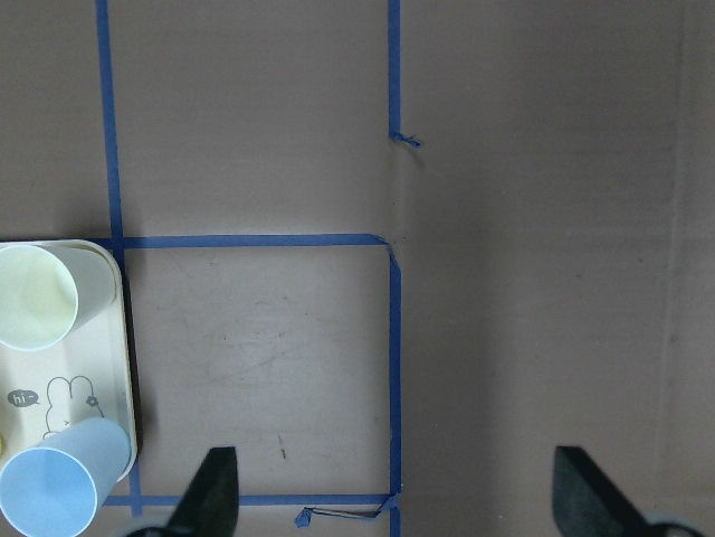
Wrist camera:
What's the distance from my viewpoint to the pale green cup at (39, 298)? 17.9 in.
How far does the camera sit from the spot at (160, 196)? 17.5 in.
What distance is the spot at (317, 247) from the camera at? 17.6 in.
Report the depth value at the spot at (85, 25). 16.8 in.
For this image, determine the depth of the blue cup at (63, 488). 17.3 in.
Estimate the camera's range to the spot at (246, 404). 18.3 in.
